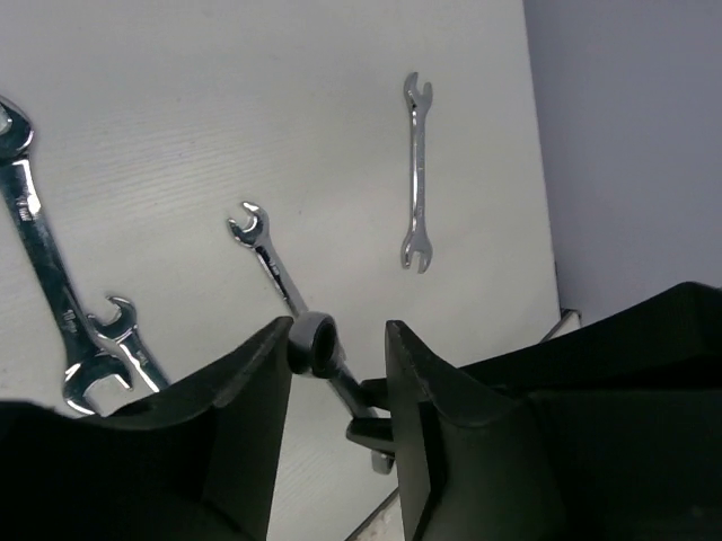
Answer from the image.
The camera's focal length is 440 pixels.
> Not the pixel distance, the real one: how far is point (639, 135) from point (573, 244) (millimetres)?
170 mm
> Not the pixel distance, the real one: how far is point (552, 60) from point (351, 498) (millimetres)?
572 mm
> Not the pixel distance, the real one: how far is point (437, 225) from point (257, 508) (millimetres)?
371 mm
> Point (639, 135) and point (351, 498): which is further from the camera?
point (639, 135)
> Estimate the distance from the camera to point (385, 27). I need it in millimetres.
373 mm
> How far is point (552, 60) beyond point (437, 225) as seen from the camera (millimetres)?
127 mm
